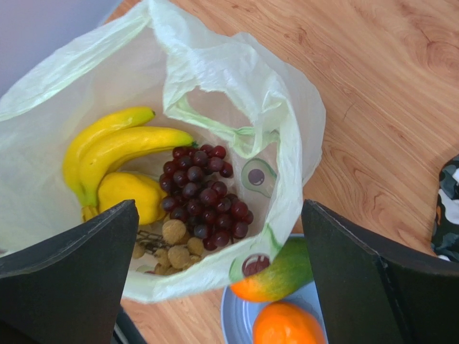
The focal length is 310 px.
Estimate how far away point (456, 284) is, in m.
0.050
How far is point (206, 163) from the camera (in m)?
0.413
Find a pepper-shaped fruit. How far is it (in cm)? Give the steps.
Location: (125, 185)
Edge pixels: (99, 187), (160, 205)
Size in pixels = √((160 - 99)² + (205 - 187)²) = 64 px
True size ≈ 8.8 cm
Distance = focal length × true size / size in pixels = 310 × 8.8 / 64 = 42.6 cm
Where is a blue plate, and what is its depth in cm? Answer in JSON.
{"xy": [239, 311], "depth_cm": 40.2}
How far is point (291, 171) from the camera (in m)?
0.211
